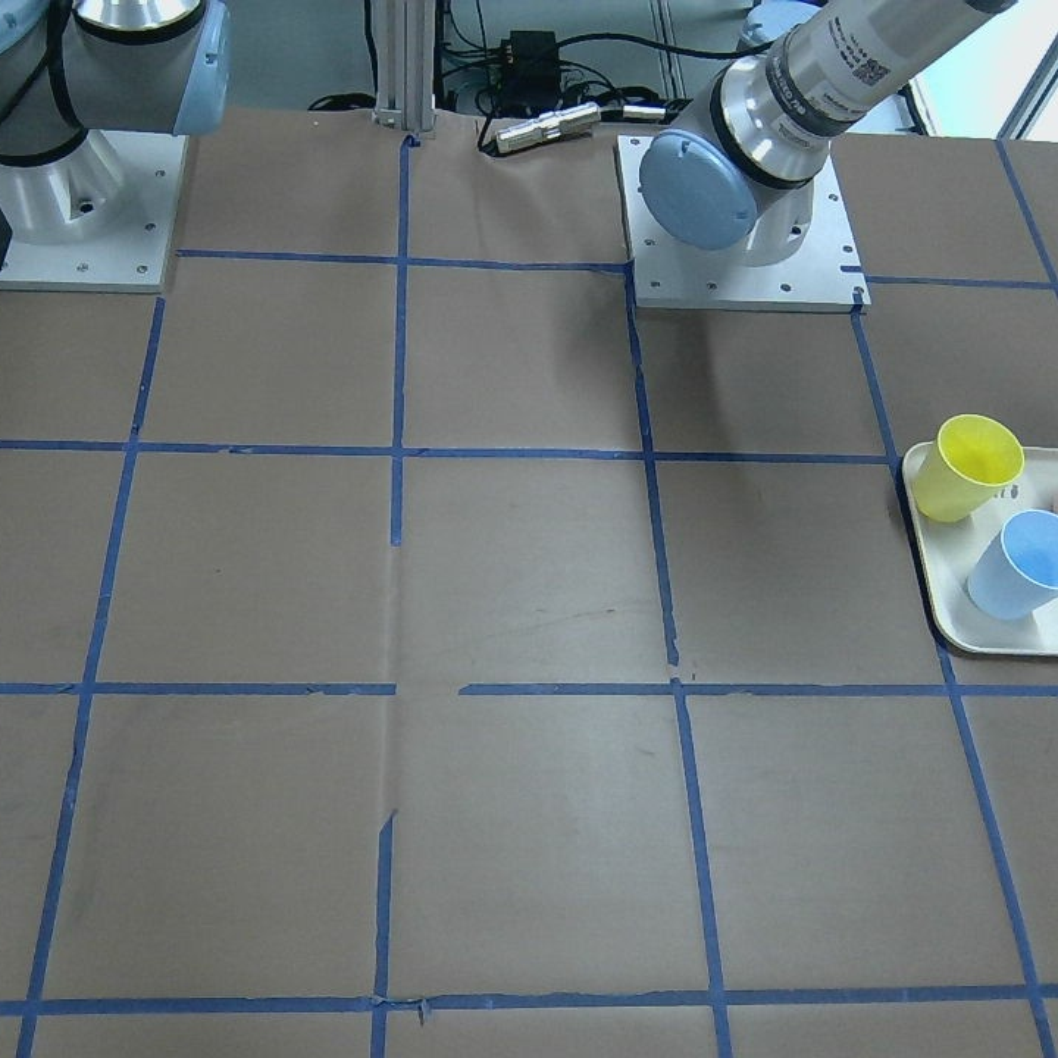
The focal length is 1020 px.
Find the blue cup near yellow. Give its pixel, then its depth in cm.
(1041, 556), 89.4 cm
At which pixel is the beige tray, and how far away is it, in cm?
(1010, 575), 85.7 cm
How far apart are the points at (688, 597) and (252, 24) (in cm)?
201.5
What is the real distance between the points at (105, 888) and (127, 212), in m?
0.694
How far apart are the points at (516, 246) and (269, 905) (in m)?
0.710
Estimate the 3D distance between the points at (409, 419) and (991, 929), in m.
0.648
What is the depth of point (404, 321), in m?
1.042
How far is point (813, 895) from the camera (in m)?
0.784
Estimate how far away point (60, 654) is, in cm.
85.6
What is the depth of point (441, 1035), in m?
0.721
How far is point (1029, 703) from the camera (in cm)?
87.1
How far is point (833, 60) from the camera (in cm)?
76.1
